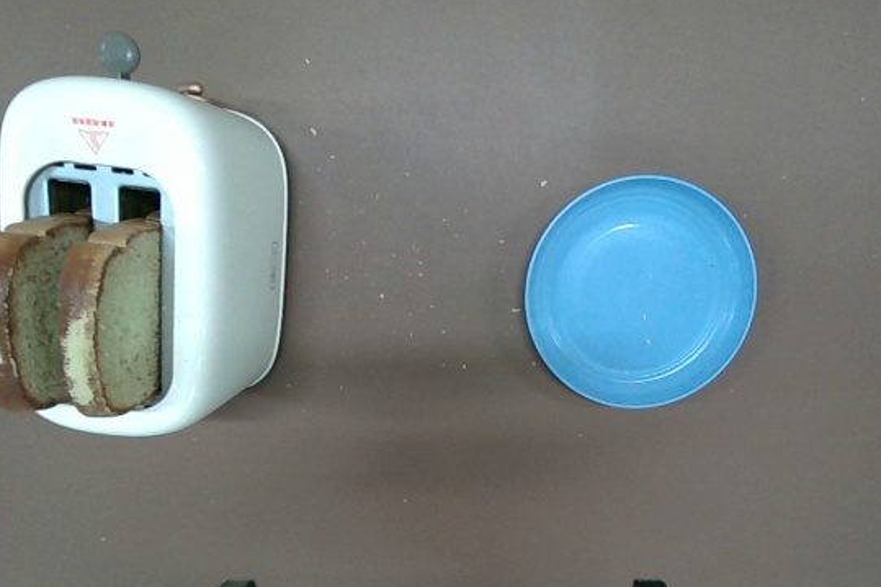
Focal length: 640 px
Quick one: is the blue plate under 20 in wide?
Yes
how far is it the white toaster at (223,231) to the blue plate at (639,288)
13.3 in
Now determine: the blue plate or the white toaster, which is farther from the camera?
The blue plate
